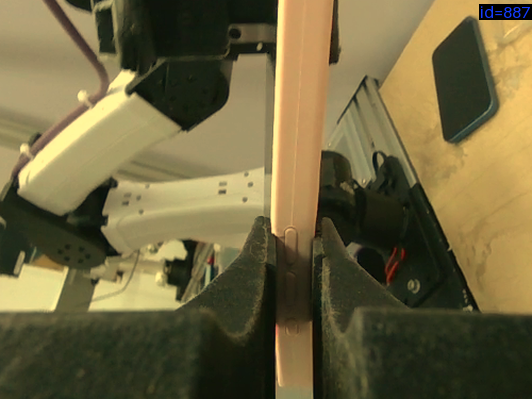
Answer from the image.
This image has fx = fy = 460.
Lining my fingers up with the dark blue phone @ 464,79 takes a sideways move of 17.7 centimetres right.
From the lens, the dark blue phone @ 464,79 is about 49.7 centimetres away.
